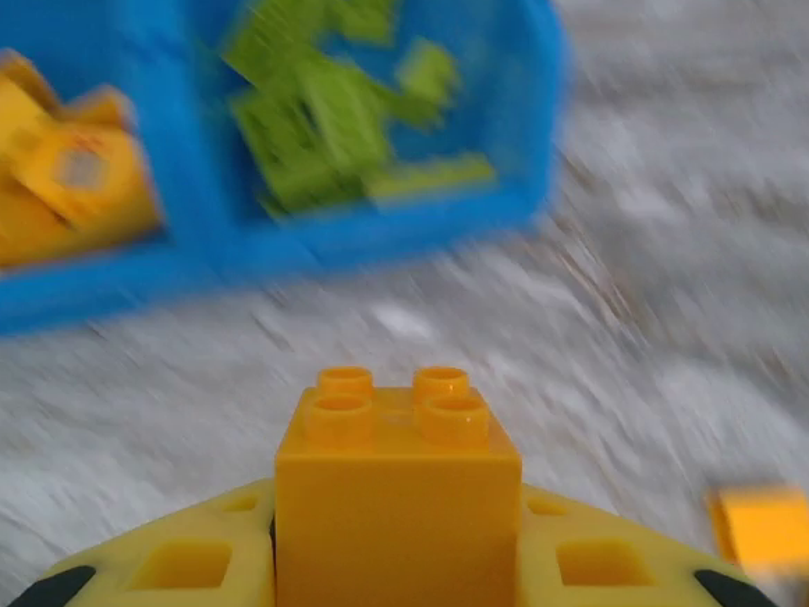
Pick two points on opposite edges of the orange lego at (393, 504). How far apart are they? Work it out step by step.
True span ≈ 3.0 cm
Opposite edges: (276, 504), (518, 504)
Span in the image = 518 − 276 = 242 px
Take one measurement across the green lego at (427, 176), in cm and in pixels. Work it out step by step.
True span ≈ 6.5 cm
Opposite edges: (365, 190), (489, 163)
Span in the image = √((489 − 365)² + (190 − 163)²) = 127 px
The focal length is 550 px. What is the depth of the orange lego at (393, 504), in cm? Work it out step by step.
Distance = focal length × true span / span in the image = 550 × 3.0 / 242 = 6.8 cm
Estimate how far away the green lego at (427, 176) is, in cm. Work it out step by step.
Distance = focal length × true span / span in the image = 550 × 6.5 / 127 = 28.1 cm
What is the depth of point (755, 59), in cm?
34.4
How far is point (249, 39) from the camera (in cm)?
30.0
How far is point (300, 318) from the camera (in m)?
0.285
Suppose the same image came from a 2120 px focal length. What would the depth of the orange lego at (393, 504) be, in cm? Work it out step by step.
Distance = focal length × true span / span in the image = 2120 × 3.0 / 242 = 26.3 cm
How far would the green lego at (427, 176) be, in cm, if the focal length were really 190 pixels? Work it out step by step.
Distance = focal length × true span / span in the image = 190 × 6.5 / 127 = 9.7 cm
